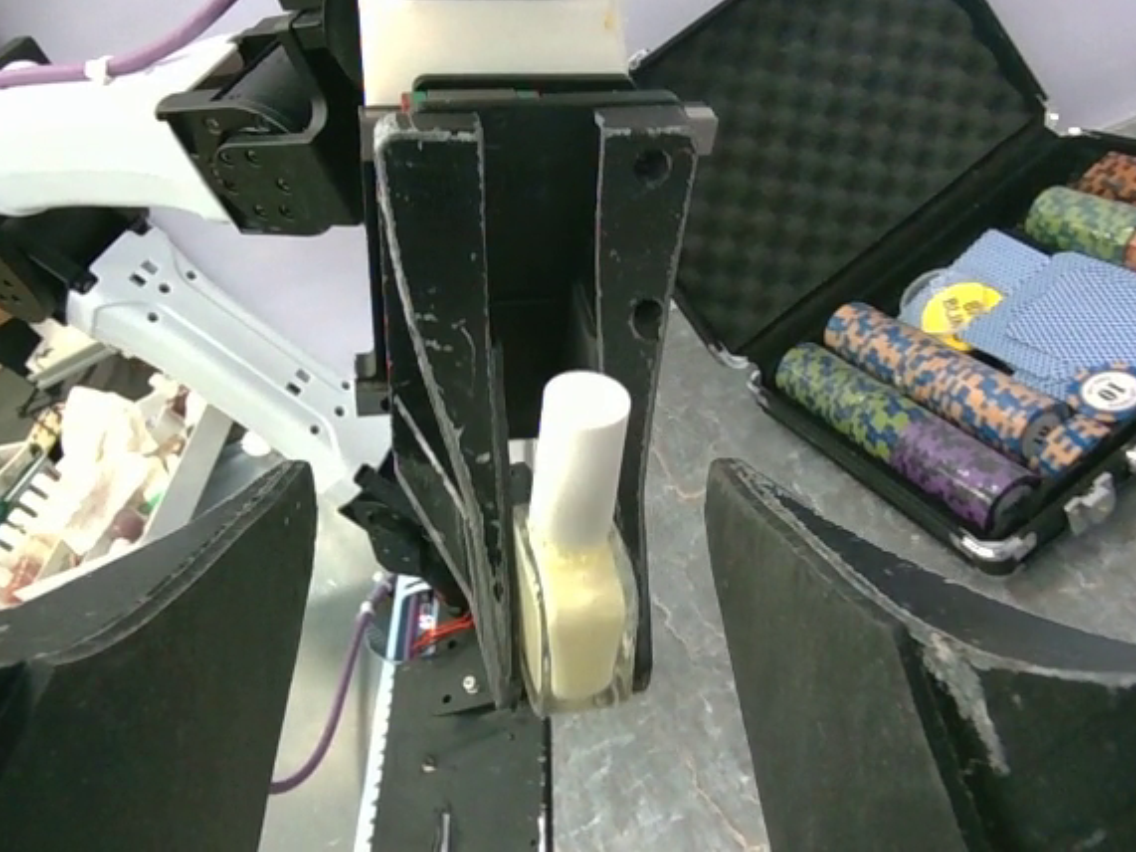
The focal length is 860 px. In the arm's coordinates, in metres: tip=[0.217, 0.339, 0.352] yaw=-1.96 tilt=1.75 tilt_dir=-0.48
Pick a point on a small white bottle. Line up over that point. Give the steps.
Small white bottle: pixel (569, 548)
Going straight down, the gripper lands at: (559, 539)
Gap right in the picture ~ 0.001 m
Gap up in the picture ~ 0.000 m
Picture right, in the arm's axes = (cos(yaw), sin(yaw)) = (cos(-1.96), sin(-1.96)) = (-0.379, -0.925)
Picture up, in the arm's axes = (-sin(yaw), cos(yaw)) = (0.925, -0.379)
Move = gap right * picture right + gap up * picture up = 0.001 * (-0.379, -0.925) + 0.000 * (0.925, -0.379) = (0.000, -0.001) m
Target = tip + move = (0.217, 0.339) + (0.000, -0.001) = (0.217, 0.338) m
Distance to move = sqrt(0.000**2 + (-0.001)**2) = 0.001 m
Lined up to begin with (within 0.02 m)? 0.001 < 0.02, so yes
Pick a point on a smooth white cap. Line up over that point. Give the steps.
Smooth white cap: pixel (585, 399)
Going straight down, the gripper lands at: (559, 539)
Gap right in the picture ~ 0.016 m
Gap up in the picture ~ 0.010 m
Picture right, in the arm's axes = (cos(yaw), sin(yaw)) = (cos(-1.96), sin(-1.96)) = (-0.379, -0.925)
Picture up, in the arm's axes = (-sin(yaw), cos(yaw)) = (0.925, -0.379)
Move = gap right * picture right + gap up * picture up = 0.016 * (-0.379, -0.925) + 0.010 * (0.925, -0.379) = (0.003, -0.019) m
Target = tip + move = (0.217, 0.339) + (0.003, -0.019) = (0.220, 0.320) m
Distance to move = sqrt(0.003**2 + (-0.019)**2) = 0.019 m
Lined up to begin with (within 0.02 m)? 0.019 < 0.02, so yes
